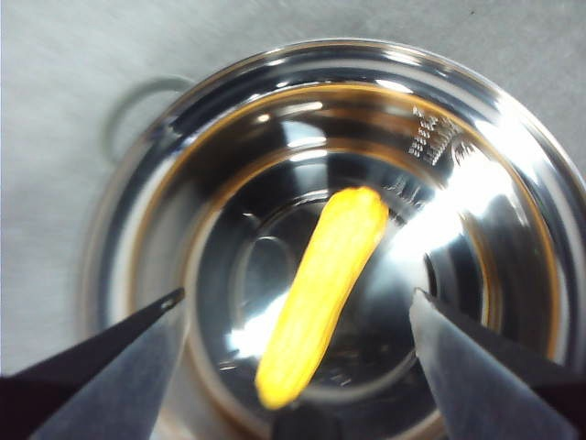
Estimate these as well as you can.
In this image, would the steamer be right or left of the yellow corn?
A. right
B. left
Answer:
B. left
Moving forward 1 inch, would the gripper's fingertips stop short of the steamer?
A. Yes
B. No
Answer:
A. Yes
